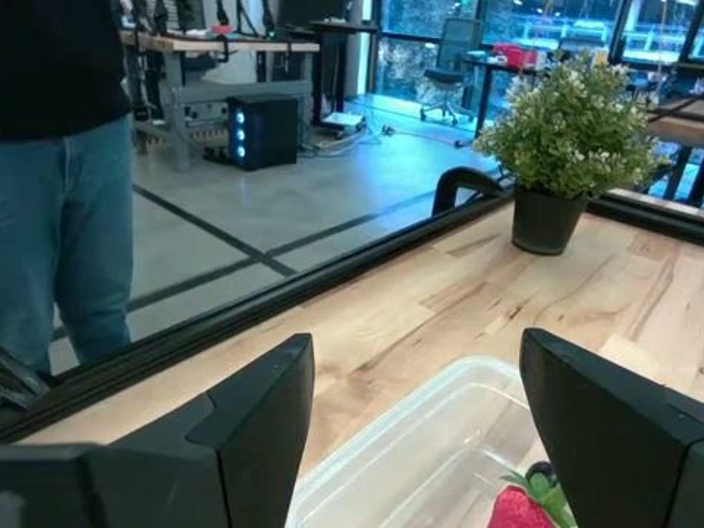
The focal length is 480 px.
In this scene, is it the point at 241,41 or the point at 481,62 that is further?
the point at 481,62

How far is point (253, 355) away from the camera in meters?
0.36

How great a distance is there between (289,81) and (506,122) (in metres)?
3.28

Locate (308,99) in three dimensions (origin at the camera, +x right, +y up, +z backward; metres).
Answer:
(-0.328, 1.264, -3.662)

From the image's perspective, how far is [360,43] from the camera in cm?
469.9

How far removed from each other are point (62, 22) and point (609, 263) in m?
0.83

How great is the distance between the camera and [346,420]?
0.31 metres

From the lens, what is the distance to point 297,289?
1.413 feet

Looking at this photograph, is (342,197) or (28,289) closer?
(28,289)

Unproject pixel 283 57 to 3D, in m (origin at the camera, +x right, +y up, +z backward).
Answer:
(-0.498, 1.513, -3.513)

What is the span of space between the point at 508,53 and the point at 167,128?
271.8 cm

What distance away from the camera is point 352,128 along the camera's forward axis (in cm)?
430.5

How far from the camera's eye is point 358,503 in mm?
229

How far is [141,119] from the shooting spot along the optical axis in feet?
11.39

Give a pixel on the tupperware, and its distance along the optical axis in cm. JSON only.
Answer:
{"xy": [433, 439], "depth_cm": 27.1}

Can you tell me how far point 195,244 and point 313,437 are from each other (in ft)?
7.10

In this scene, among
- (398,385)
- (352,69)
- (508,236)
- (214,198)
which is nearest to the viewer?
(398,385)

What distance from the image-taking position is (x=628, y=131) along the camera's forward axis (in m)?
0.47
